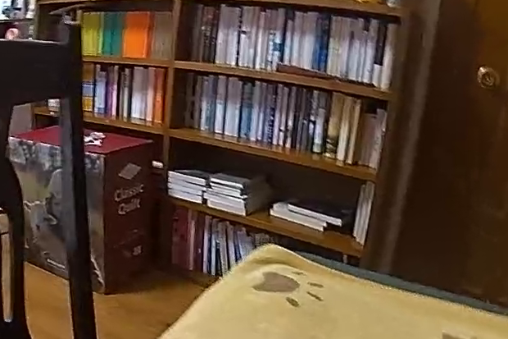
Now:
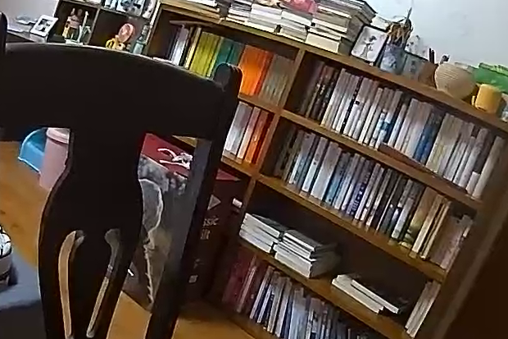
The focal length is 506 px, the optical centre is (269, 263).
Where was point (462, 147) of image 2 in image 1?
[357, 44]
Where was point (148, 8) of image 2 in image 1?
[29, 8]
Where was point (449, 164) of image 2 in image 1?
[349, 64]
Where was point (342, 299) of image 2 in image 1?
[283, 226]
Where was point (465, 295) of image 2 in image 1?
[406, 189]
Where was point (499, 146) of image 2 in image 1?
[393, 32]
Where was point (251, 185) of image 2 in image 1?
[166, 142]
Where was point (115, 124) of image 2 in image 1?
out of view
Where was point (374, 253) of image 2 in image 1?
[302, 172]
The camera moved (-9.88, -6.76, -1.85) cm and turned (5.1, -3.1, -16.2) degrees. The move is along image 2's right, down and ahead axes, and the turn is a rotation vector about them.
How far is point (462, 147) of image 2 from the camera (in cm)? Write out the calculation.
Same point in image 1: (357, 44)
Lens distortion: too large to triangulate
Estimated depth ≈ 150.2 cm
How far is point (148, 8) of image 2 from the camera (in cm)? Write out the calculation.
Same point in image 1: (29, 8)
Lens distortion: too large to triangulate
Estimated depth ≈ 231.8 cm
